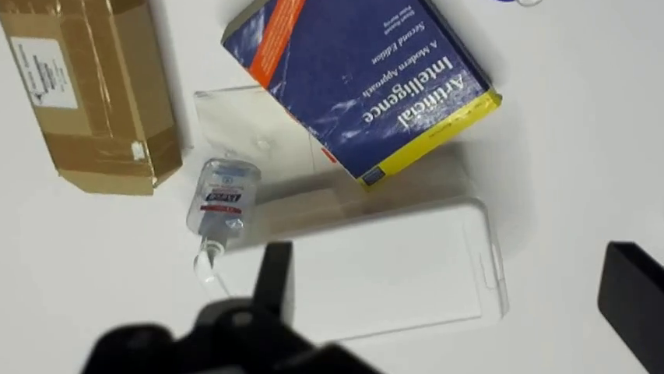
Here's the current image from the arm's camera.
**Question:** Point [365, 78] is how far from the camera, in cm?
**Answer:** About 57.5 cm from the camera.

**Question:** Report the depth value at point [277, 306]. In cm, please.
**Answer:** Depth: 12.5 cm.

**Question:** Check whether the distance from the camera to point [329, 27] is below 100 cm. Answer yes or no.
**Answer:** yes

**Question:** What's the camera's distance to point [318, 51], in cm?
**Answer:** I'd say 56.2 cm.

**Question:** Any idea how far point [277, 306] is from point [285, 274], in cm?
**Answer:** About 1.2 cm apart.

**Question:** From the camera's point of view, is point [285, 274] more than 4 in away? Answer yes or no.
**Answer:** yes

